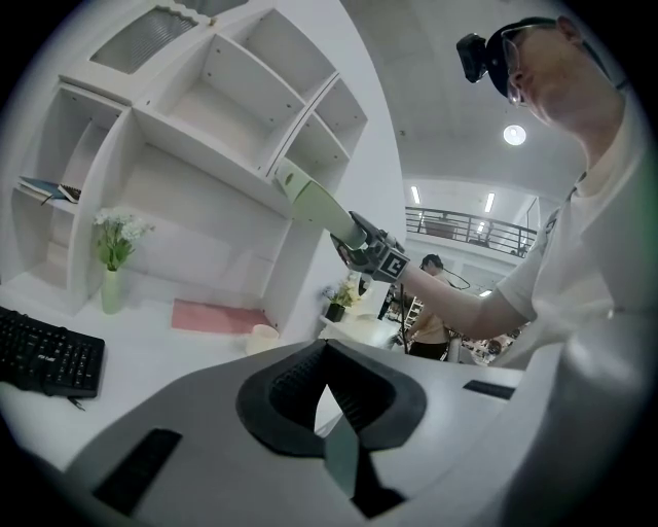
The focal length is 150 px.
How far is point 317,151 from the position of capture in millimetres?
604

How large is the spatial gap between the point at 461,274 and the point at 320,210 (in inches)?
167.99

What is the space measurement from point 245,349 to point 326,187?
683mm

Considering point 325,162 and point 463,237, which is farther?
point 463,237

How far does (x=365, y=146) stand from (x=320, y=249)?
94.3 centimetres

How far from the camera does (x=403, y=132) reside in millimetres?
3368

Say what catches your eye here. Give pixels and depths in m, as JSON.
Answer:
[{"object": "folder", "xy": [309, 200], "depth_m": 0.285}]

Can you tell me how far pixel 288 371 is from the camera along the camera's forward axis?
68 millimetres

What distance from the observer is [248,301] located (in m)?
0.69

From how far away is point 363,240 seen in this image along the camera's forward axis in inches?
15.99

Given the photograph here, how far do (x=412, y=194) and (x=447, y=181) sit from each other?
3.479ft

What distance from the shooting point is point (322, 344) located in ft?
0.33

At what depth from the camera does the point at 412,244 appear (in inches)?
150.97

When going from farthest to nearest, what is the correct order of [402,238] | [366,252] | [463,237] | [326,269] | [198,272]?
[463,237]
[402,238]
[326,269]
[198,272]
[366,252]

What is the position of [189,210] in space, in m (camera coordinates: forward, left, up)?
(0.430, 0.481, 0.194)

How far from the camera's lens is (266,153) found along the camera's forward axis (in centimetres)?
41.7

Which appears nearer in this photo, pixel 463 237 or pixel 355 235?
pixel 355 235

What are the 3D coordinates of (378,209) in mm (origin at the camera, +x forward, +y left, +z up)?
(1342, -489, 512)
